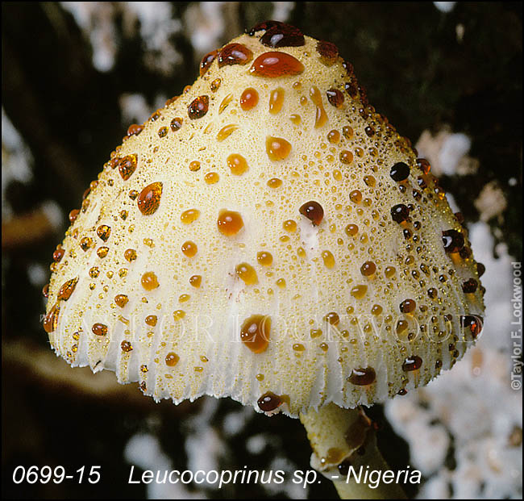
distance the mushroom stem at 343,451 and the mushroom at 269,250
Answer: 2.5 centimeters
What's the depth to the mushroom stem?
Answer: 6.4 centimeters
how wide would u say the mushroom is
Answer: 3.0 centimeters
